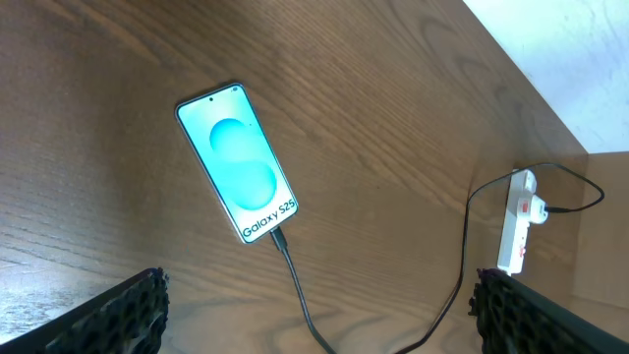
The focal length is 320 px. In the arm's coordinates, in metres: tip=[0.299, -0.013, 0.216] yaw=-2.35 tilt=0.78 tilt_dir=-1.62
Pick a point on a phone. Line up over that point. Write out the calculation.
Phone: pixel (217, 118)
Going straight down, the gripper lands at: (162, 220)
Error right in the image ~ 0.044 m
Error up in the image ~ 0.094 m
Image right, in the arm's axes = (cos(yaw), sin(yaw)) = (cos(-2.35), sin(-2.35)) = (-0.703, -0.711)
Image up, in the arm's axes = (-sin(yaw), cos(yaw)) = (0.711, -0.703)
Move = error right * image right + error up * image up = 0.044 * (-0.703, -0.711) + 0.094 * (0.711, -0.703) = (0.036, -0.097) m
Goal = tip + move = (0.299, -0.013) + (0.036, -0.097) = (0.335, -0.110) m
Distance to move = sqrt(0.036**2 + (-0.097)**2) = 0.103 m
Already lined up (within 0.02 m)? 0.103 >= 0.02, so no
